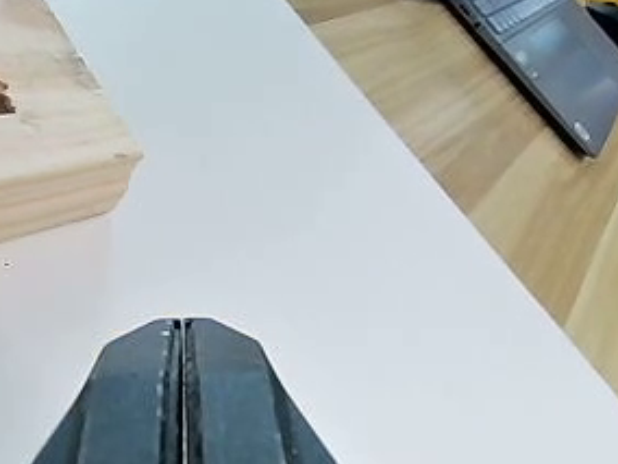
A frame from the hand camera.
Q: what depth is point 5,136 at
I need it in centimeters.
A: 15.8 centimeters
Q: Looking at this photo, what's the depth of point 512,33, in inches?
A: 24.4 inches
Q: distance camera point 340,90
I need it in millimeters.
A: 358 millimeters
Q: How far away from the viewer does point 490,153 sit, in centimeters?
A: 47.5 centimeters
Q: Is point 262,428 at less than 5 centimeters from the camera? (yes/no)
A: No
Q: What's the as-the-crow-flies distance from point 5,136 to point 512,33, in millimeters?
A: 537 millimeters
